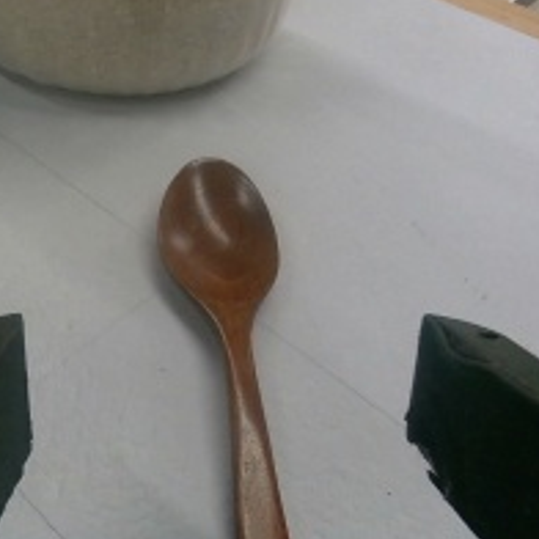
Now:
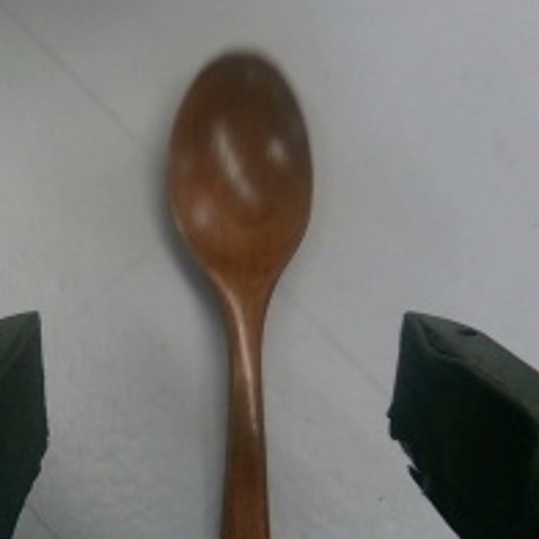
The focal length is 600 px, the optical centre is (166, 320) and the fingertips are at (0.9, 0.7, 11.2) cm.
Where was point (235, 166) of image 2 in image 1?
[214, 222]
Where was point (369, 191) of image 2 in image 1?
[325, 254]
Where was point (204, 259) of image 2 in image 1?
[193, 290]
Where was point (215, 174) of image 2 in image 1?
[199, 227]
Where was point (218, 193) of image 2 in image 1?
[201, 241]
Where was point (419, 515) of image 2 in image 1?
[430, 509]
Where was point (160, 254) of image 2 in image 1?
[156, 301]
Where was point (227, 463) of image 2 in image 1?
[233, 464]
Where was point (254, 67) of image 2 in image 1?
[221, 166]
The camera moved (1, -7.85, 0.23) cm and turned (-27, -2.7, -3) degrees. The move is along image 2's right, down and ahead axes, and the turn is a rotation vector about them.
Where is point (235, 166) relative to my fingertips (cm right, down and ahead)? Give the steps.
Match in image 1: (214, 222)
Lens distortion: small
With the camera's turn undone = (214, 222) rotated by (27, 2.7, 3) degrees = (272, -117)
Disparity in y = -117 - 166 = -283 px
Pixels from centre = -117 - 320 = -437 px
Depth = (focal length * move down - pixels from centre * move ahead) / disparity = (600 * (-7.85) - (-437) * 0.23) / (-283) = (-4710 - (-100.51)) / (-283) = -4609.49 / (-283) = 16.3 cm
Right of the camera = (x - centre x) * depth / focal length = (235 - 166) * 16.3 / 600 = 1.9 cm
Down from the camera = (y - centre y) * depth / focal length = (166 - 320) * 16.3 / 600 = -4.2 cm
From the fingertips = (right, down, depth) - fingertips = (1.9, -4.2, 16.3) - (0.9, 0.7, 11.2) = (1.0, -4.9, 5.1) cm
Would closing now pinch that exact spot? no
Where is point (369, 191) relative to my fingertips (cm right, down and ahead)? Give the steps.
Match in image 1: (325, 254)
Lens distortion: small
With the camera's turn undone = (325, 254) rotated by (27, 2.7, 3) degrees = (401, -66)
Disparity in y = -66 - 191 = -257 px
Pixels from centre = -66 - 320 = -386 px
Depth = (focal length * move down - pixels from centre * move ahead) / disparity = (600 * (-7.85) - (-386) * 0.23) / (-257) = (-4710 - (-88.78)) / (-257) = -4621.22 / (-257) = 18.0 cm
Right of the camera = (x - centre x) * depth / focal length = (369 - 166) * 18.0 / 600 = 6.1 cm
Down from the camera = (y - centre y) * depth / focal length = (191 - 320) * 18.0 / 600 = -3.9 cm
From the fingertips = (right, down, depth) - fingertips = (6.1, -3.9, 18.0) - (0.9, 0.7, 11.2) = (5.2, -4.6, 6.8) cm
Would closing now pinch that exact spot? no
